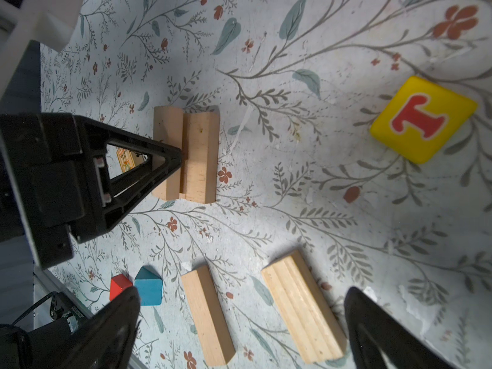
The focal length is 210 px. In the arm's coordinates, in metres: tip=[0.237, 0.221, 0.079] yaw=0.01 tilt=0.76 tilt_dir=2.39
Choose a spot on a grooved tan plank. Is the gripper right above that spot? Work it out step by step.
Grooved tan plank: at (168, 121)
Going straight down, the gripper lands at: (286, 261)
Error right in the image ~ -0.094 m
Error up in the image ~ 0.100 m
Image right, in the arm's axes = (cos(yaw), sin(yaw)) = (cos(0.01), sin(0.01)) = (1.000, 0.010)
Image up, in the arm's axes = (-sin(yaw), cos(yaw)) = (-0.010, 1.000)
Move = error right * image right + error up * image up = -0.094 * (1.000, 0.010) + 0.100 * (-0.010, 1.000) = (-0.095, 0.099) m
Target = tip + move = (0.237, 0.221) + (-0.095, 0.099) = (0.142, 0.320) m
Distance to move = sqrt((-0.095)**2 + 0.099**2) = 0.137 m
Lined up (within 0.02 m)? 0.137 >= 0.02, so no
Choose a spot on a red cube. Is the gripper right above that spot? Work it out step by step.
Red cube: at (121, 282)
Going straight down, the gripper lands at: (286, 261)
Error right in the image ~ -0.234 m
Error up in the image ~ -0.069 m
Image right, in the arm's axes = (cos(yaw), sin(yaw)) = (cos(0.01), sin(0.01)) = (1.000, 0.010)
Image up, in the arm's axes = (-sin(yaw), cos(yaw)) = (-0.010, 1.000)
Move = error right * image right + error up * image up = -0.234 * (1.000, 0.010) + (-0.069) * (-0.010, 1.000) = (-0.233, -0.071) m
Target = tip + move = (0.237, 0.221) + (-0.233, -0.071) = (0.004, 0.150) m
Distance to move = sqrt((-0.233)**2 + (-0.071)**2) = 0.244 m
Lined up (within 0.02 m)? 0.244 >= 0.02, so no
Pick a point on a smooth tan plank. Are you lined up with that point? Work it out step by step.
Smooth tan plank: at (317, 333)
Going straight down, the gripper lands at: (286, 261)
Error right in the image ~ 0.019 m
Error up in the image ~ -0.039 m
Image right, in the arm's axes = (cos(yaw), sin(yaw)) = (cos(0.01), sin(0.01)) = (1.000, 0.010)
Image up, in the arm's axes = (-sin(yaw), cos(yaw)) = (-0.010, 1.000)
Move = error right * image right + error up * image up = 0.019 * (1.000, 0.010) + (-0.039) * (-0.010, 1.000) = (0.019, -0.039) m
Target = tip + move = (0.237, 0.221) + (0.019, -0.039) = (0.256, 0.182) m
Distance to move = sqrt(0.019**2 + (-0.039)**2) = 0.043 m
Lined up (within 0.02 m)? 0.043 >= 0.02, so no
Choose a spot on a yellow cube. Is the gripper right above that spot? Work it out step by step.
Yellow cube: at (426, 112)
Going straight down, the gripper lands at: (286, 261)
Error right in the image ~ 0.072 m
Error up in the image ~ 0.079 m
Image right, in the arm's axes = (cos(yaw), sin(yaw)) = (cos(0.01), sin(0.01)) = (1.000, 0.010)
Image up, in the arm's axes = (-sin(yaw), cos(yaw)) = (-0.010, 1.000)
Move = error right * image right + error up * image up = 0.072 * (1.000, 0.010) + 0.079 * (-0.010, 1.000) = (0.071, 0.080) m
Target = tip + move = (0.237, 0.221) + (0.071, 0.080) = (0.308, 0.301) m
Distance to move = sqrt(0.071**2 + 0.080**2) = 0.107 m
Lined up (within 0.02 m)? 0.107 >= 0.02, so no
